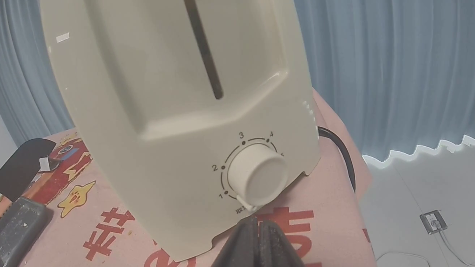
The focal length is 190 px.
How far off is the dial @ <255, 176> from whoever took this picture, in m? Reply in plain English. In this image, the depth of the dial @ <255, 176> is roughly 0.081 meters.
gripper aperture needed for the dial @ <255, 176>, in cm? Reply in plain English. The estimated width of the dial @ <255, 176> is 2.7 centimeters.
